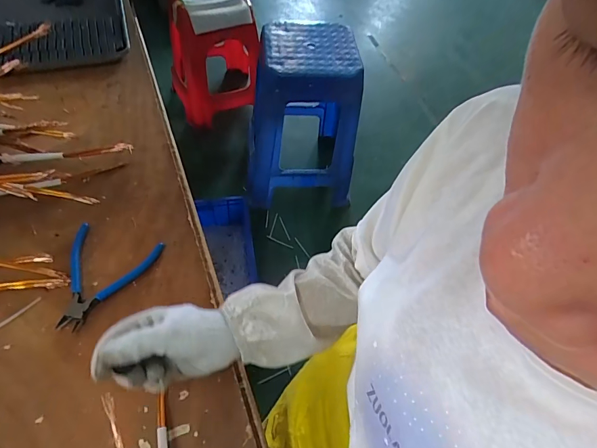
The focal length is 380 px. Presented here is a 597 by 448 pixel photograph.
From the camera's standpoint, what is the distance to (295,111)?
5.247 feet

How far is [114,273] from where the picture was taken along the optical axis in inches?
19.29

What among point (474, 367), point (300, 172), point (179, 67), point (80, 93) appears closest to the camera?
point (474, 367)

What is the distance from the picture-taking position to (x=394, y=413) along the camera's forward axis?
0.866 ft

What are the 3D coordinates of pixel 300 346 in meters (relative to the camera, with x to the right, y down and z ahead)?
(0.002, 0.135, 0.411)

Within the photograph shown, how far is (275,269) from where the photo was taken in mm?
1345

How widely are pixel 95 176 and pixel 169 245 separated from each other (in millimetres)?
175

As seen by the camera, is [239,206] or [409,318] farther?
[239,206]

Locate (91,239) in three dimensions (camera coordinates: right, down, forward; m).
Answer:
(-0.282, 0.022, 0.511)

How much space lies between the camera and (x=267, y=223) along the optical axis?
1.44 m

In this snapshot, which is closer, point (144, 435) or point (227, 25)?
point (144, 435)

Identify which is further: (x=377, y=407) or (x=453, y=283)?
(x=377, y=407)

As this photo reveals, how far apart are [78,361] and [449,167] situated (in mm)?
436

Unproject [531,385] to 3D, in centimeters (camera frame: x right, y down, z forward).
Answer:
(13.3, 9.2, 21.5)

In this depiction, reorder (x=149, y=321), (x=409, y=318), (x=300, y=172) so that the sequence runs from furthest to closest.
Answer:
(x=300, y=172)
(x=149, y=321)
(x=409, y=318)

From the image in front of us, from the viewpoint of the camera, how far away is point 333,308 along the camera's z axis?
44.0 cm

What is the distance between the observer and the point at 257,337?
0.38 metres

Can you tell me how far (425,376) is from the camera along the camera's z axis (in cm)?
25.1

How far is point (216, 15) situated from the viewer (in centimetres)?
140.6

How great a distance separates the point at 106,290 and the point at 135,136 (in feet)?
0.86

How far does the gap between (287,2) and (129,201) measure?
2.48 metres

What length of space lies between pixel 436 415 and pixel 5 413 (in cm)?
43.2

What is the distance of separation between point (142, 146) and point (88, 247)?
0.612ft
